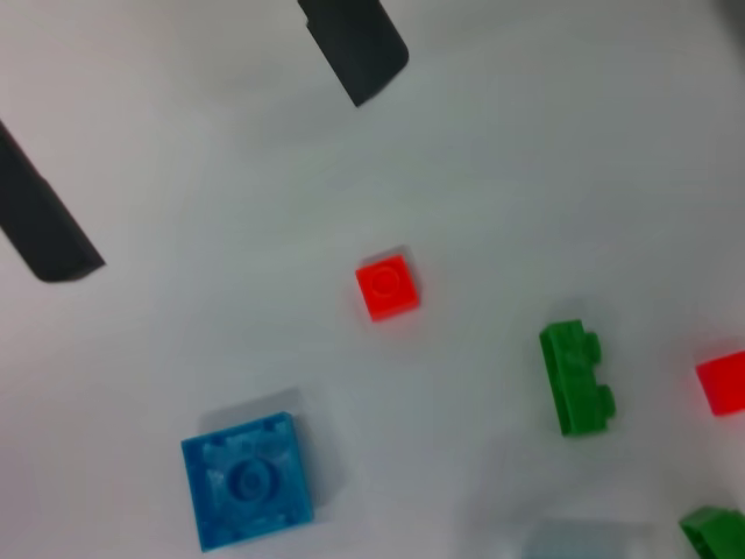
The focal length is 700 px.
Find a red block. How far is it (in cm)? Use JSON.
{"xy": [387, 282], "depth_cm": 21.3}
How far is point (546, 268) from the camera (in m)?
0.219
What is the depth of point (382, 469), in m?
0.208
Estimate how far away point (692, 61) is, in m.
0.231
